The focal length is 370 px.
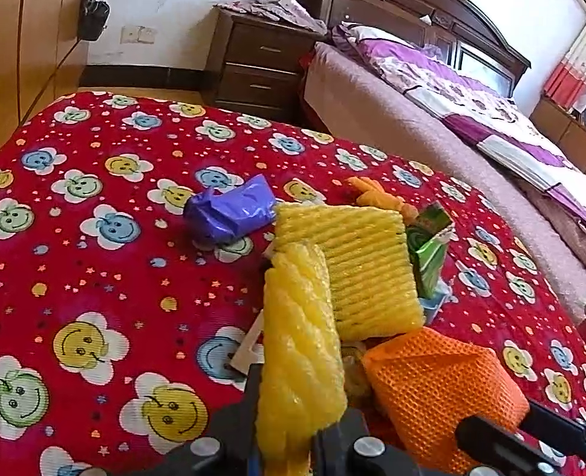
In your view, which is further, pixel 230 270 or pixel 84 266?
pixel 230 270

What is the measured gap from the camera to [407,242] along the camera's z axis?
21.0 centimetres

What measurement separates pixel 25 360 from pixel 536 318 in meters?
0.394

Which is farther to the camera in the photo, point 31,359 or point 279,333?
point 31,359

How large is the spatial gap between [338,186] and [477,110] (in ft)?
5.339

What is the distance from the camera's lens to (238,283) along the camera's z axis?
213 mm

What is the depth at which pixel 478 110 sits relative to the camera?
1.600 meters

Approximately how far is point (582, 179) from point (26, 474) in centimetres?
238.4

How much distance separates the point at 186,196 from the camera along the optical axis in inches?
10.24

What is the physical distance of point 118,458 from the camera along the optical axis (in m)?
0.119

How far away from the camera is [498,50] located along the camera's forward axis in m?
2.222

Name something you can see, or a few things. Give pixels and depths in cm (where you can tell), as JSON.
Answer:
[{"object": "crumpled plastic bag", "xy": [231, 210], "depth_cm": 22.7}, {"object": "foam net sleeve", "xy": [300, 357]}]

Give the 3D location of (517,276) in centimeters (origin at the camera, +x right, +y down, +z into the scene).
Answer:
(23.5, 3.4, 33.6)

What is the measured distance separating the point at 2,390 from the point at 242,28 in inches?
64.38

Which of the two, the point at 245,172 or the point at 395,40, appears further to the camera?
the point at 395,40

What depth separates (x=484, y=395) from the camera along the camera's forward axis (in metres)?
0.155

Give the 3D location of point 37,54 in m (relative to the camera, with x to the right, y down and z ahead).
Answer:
(-0.602, -0.462, 0.656)

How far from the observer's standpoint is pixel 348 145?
42.5 cm
